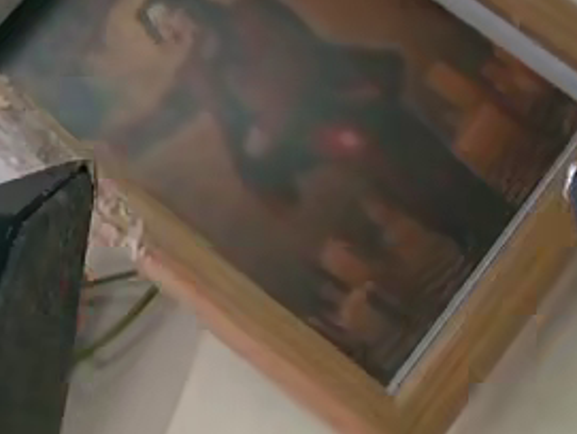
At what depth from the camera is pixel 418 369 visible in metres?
0.20

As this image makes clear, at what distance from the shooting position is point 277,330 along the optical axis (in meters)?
0.20

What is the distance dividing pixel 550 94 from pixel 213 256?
0.311 ft

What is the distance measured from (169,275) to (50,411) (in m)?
0.12

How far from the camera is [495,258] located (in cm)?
20.4

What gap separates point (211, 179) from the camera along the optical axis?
21.1 cm

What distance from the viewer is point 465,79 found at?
0.22 meters

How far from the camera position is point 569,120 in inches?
8.39

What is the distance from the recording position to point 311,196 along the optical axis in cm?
21.0

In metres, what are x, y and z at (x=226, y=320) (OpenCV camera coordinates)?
(-0.015, 0.024, 0.199)

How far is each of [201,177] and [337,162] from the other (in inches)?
1.35

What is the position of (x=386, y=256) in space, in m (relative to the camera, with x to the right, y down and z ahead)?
(0.024, 0.009, 0.207)

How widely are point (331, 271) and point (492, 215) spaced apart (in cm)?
4.2

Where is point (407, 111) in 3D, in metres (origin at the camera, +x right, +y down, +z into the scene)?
(0.030, -0.027, 0.216)

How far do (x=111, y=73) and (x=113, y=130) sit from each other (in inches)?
0.64

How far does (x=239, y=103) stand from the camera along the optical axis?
21.6 cm

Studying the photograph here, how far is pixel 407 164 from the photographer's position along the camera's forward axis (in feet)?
0.70

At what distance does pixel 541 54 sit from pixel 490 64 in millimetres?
13
